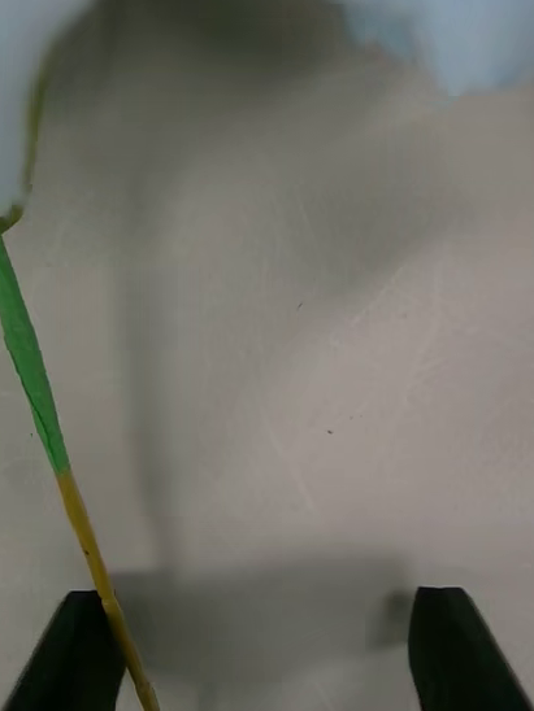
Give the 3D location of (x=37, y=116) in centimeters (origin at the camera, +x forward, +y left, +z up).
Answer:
(9.0, 4.1, 4.3)

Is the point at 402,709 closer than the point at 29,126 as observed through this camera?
No

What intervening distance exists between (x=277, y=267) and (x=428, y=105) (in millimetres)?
40

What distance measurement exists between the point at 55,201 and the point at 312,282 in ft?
0.161

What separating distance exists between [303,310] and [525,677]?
92 mm

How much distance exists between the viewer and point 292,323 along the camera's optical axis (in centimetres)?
9.7

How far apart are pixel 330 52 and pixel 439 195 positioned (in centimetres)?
3.2

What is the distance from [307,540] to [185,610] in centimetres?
2.9

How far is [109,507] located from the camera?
0.330 ft

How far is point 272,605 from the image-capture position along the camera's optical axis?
0.344 ft

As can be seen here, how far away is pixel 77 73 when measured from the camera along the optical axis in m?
0.089

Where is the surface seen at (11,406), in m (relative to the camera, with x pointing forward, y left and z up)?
(0.097, 0.049, -0.010)

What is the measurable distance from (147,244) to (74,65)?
3.4cm

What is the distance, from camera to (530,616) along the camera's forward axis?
107 mm

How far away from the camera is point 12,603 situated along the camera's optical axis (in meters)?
0.103

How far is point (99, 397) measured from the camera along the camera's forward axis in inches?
3.83

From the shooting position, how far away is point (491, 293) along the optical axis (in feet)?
0.319

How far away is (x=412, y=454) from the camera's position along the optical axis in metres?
0.101

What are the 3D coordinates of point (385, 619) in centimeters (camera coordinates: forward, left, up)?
(10.6, -2.4, -5.5)
